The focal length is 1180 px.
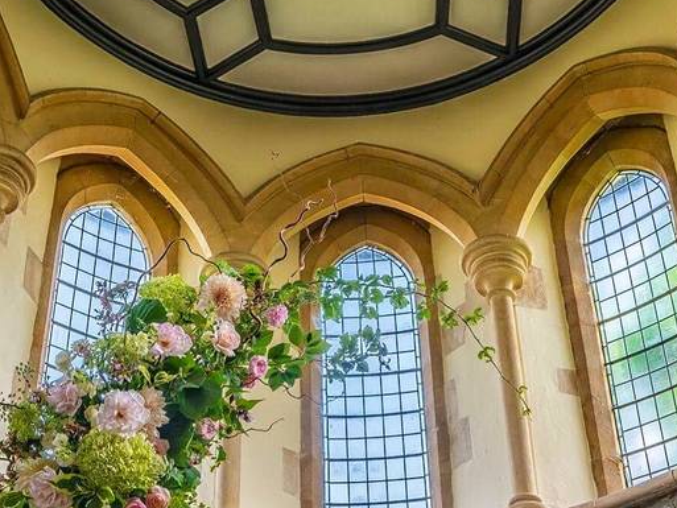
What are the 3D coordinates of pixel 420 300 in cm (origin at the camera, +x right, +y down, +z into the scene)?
(70, 39, 1004)

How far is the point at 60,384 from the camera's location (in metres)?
2.69

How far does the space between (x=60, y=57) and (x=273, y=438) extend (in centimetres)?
337

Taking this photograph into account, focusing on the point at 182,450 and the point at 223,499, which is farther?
the point at 223,499

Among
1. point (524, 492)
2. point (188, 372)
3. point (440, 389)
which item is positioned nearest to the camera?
point (188, 372)

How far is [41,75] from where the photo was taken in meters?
9.05

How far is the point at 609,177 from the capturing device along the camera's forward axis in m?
9.87

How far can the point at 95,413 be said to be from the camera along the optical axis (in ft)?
8.42

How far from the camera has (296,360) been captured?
2.91 m

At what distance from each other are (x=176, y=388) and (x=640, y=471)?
6.59 metres

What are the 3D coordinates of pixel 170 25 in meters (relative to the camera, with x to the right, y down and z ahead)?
(-1.33, -1.81, 9.52)

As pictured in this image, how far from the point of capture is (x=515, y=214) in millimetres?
9363

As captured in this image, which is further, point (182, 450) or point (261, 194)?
point (261, 194)

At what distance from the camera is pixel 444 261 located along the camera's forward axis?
1031 cm

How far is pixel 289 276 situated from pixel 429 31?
7.53ft

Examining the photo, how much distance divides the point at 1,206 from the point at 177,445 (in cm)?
600

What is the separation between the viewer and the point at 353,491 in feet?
30.6

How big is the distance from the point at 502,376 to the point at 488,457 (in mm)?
819

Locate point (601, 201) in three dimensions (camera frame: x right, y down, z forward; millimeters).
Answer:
(2218, -445, 9922)

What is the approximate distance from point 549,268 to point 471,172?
1029 mm

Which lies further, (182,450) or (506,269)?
(506,269)

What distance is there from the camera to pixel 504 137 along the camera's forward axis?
970 cm

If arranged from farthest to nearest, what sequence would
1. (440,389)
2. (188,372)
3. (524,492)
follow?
(440,389) → (524,492) → (188,372)
